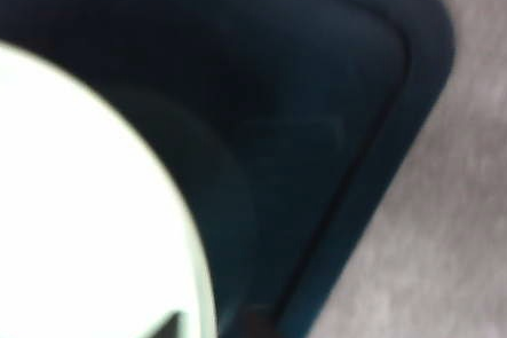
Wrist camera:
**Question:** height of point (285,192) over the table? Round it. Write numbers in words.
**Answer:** zero centimetres

